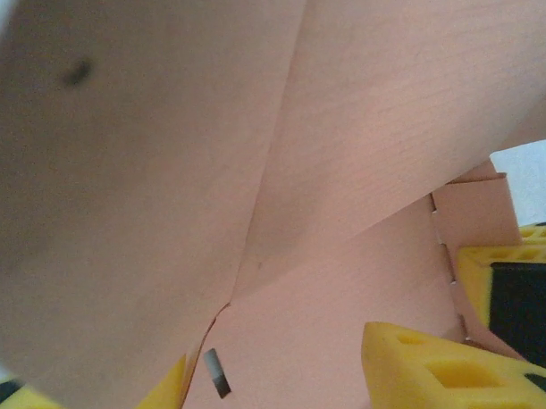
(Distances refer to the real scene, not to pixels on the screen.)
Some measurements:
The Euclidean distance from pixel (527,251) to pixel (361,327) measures 8.3cm.
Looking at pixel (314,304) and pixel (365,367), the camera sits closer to pixel (365,367).
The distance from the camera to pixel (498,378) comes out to 6.2cm.
